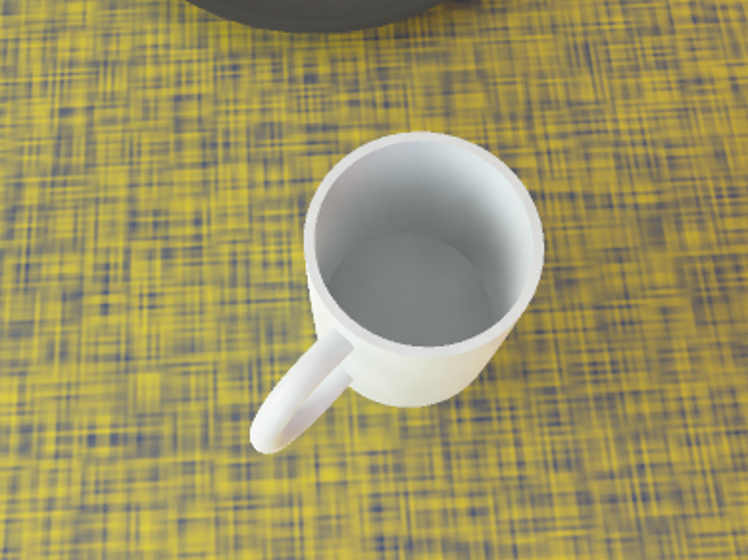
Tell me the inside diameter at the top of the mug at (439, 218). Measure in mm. 69 mm
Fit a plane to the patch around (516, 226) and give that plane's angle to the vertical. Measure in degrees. 1 degree
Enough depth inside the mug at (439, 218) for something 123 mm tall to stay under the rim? No
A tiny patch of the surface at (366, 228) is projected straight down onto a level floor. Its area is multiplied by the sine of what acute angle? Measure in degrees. 2 degrees
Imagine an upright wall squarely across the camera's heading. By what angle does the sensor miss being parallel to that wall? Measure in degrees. 72 degrees
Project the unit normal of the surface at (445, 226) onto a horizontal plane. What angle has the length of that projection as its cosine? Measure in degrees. 2 degrees
